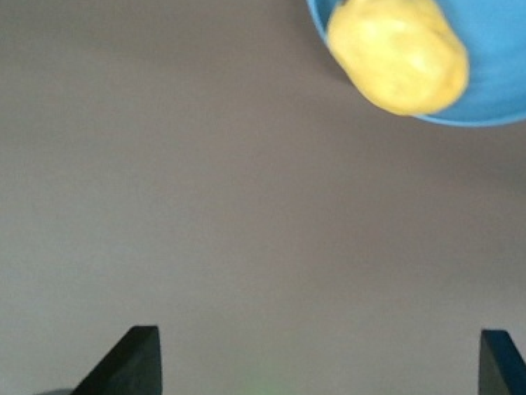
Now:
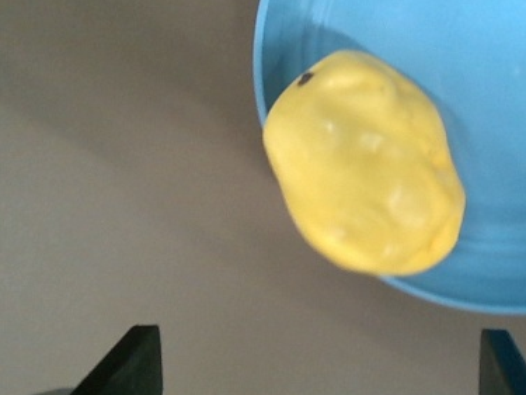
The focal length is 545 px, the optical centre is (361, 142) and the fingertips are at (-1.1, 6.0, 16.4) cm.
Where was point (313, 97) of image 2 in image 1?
[352, 10]
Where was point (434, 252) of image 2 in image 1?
[453, 88]
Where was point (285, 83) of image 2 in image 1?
[330, 6]
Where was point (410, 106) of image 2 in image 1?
out of view
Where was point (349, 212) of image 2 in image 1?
[393, 75]
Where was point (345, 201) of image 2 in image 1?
[389, 68]
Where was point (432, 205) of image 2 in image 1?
[444, 56]
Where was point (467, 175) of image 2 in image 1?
[464, 35]
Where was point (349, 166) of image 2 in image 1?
[387, 45]
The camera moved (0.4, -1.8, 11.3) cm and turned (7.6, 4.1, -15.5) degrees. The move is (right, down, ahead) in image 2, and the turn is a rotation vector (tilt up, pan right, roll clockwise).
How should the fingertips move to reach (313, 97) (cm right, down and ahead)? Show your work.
In image 1: (352, 10)
Lens distortion: small
With the camera's turn undone = (352, 10) rotated by (-7.6, -4.1, 15.5) degrees = (339, 81)
Shift in x = 339 - 313 = 26 px
Pixels from centre = 339 - 361 = -22 px
Depth = (focal length × move right - pixels from centre × move ahead) / shift = (545 × 0.4 - (-22) × 11.3) / 26 = (218 - (-248.6)) / 26 = 466.6 / 26 = 17.9 cm
Right of the camera = (x - centre x) × depth / focal length = (313 - 361) × 17.9 / 545 = -1.6 cm
Down from the camera = (y - centre y) × depth / focal length = (97 - 142) × 17.9 / 545 = -1.5 cm
From the fingertips = (right, down, depth) - fingertips = (-1.6, -1.5, 17.9) - (-1.1, 6.0, 16.4) = (-0.5, -7.5, 1.5) cm
If I closed now, would that point be between the fingertips? no
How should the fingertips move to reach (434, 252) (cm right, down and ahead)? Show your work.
In image 1: (453, 88)
Lens distortion: small
With the camera's turn undone = (453, 88) rotated by (-7.6, -4.1, 15.5) degrees = (415, 181)
Shift in y = 181 - 252 = -71 px
Pixels from centre = 181 - 142 = 39 px
Depth = (focal length × move down - pixels from centre × move ahead) / shift = (545 × (-1.8) - 39 × 11.3) / (-71) = (-981 - 440.7) / (-71) = -1421.7 / (-71) = 20.0 cm
Right of the camera = (x - centre x) × depth / focal length = (434 - 361) × 20.0 / 545 = 2.7 cm
Down from the camera = (y - centre y) × depth / focal length = (252 - 142) × 20.0 / 545 = 4.0 cm
From the fingertips = (right, down, depth) - fingertips = (2.7, 4.0, 20.0) - (-1.1, 6.0, 16.4) = (3.8, -2.0, 3.6) cm
If I closed now, would that point be between the fingertips? no
